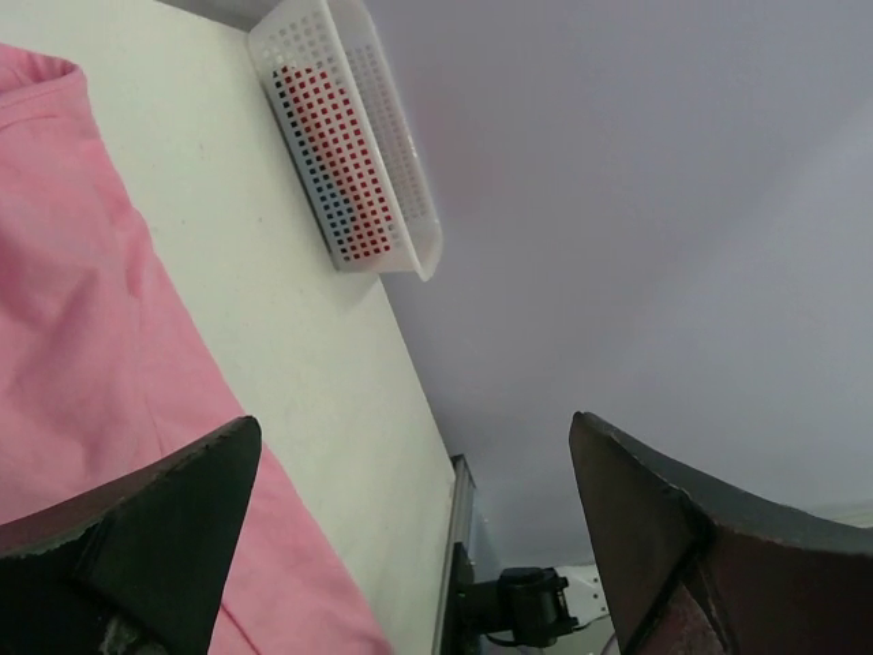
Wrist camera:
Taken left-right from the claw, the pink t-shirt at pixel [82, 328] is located 6.7 inches to the left.
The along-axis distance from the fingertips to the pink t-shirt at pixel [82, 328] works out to 3.7 inches.
